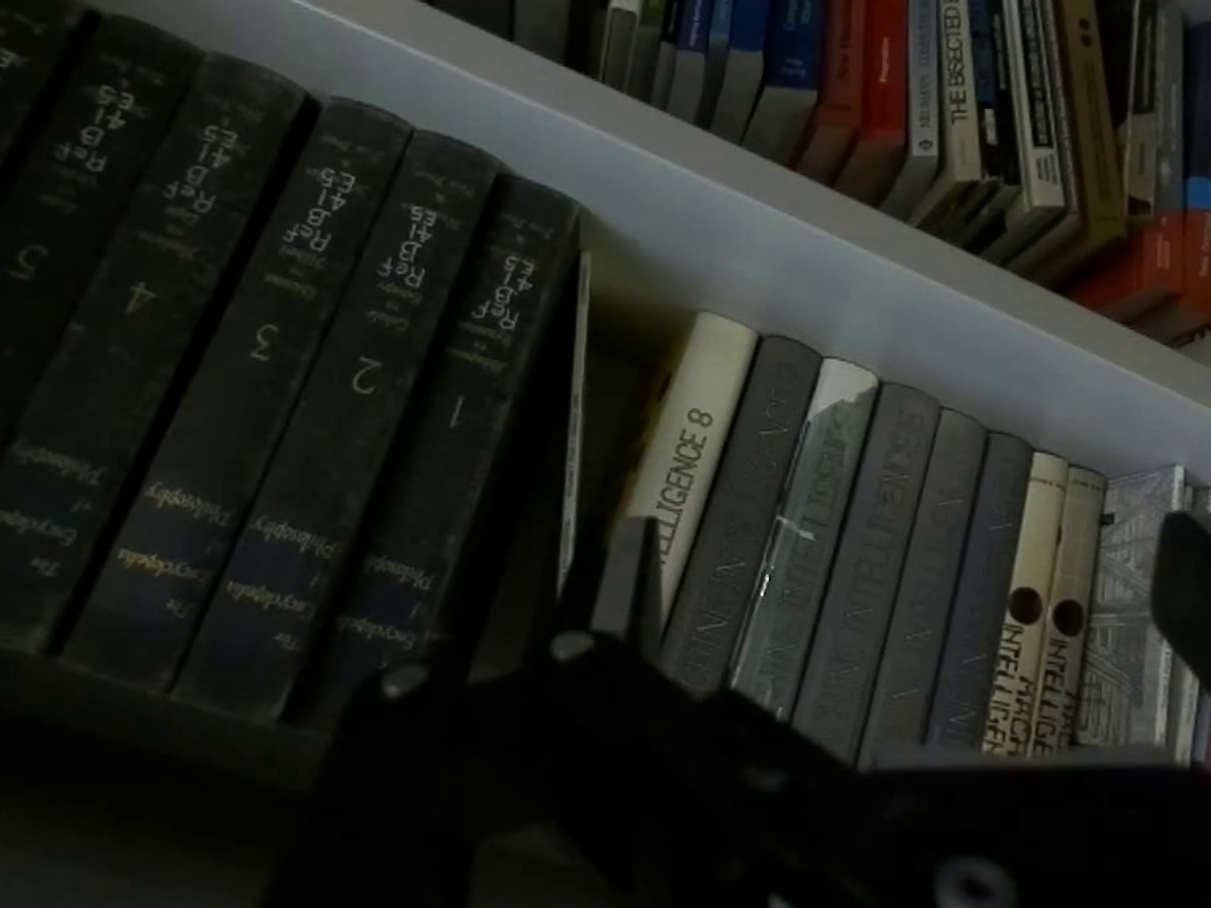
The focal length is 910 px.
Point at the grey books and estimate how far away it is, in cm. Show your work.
Location: (904, 478)
Opposite edges: (834, 561), (898, 577)
Size in pixels = sqrt((898 - 834)**2 + (577 - 561)**2) = 66 px
True size ~ 4.1 cm
Depth = focal length * true size / size in pixels = 910 * 4.1 / 66 = 56.5 cm
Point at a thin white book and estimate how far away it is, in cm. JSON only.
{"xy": [707, 410], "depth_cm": 54.4}
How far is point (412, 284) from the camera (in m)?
0.43
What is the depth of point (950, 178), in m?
0.68
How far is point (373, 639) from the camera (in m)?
0.41
